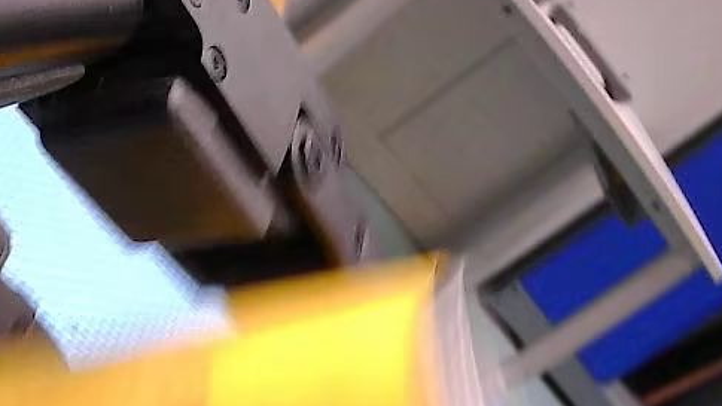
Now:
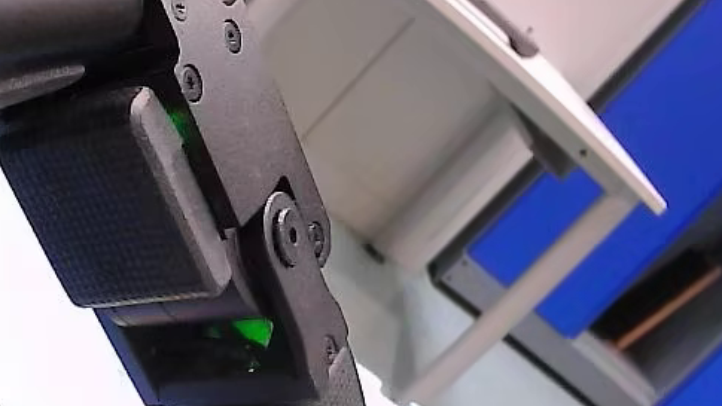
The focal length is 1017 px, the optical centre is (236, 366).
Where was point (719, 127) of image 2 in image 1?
out of view
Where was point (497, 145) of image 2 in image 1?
[571, 178]
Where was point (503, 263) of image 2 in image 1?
[554, 299]
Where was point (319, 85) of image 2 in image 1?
[408, 89]
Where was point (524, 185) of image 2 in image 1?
[588, 226]
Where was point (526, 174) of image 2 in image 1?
[595, 213]
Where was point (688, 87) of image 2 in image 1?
out of view
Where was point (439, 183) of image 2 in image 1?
[506, 208]
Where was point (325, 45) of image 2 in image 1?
[421, 51]
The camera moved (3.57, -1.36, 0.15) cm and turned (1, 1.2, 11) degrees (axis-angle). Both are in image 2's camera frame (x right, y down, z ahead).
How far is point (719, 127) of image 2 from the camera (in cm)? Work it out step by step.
Same point in image 1: out of view, so can't triangulate
Estimated depth ~ 261.0 cm
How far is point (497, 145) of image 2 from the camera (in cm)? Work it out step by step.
Same point in image 1: (571, 178)
Lens distortion: too large to triangulate
Estimated depth ~ 261.6 cm
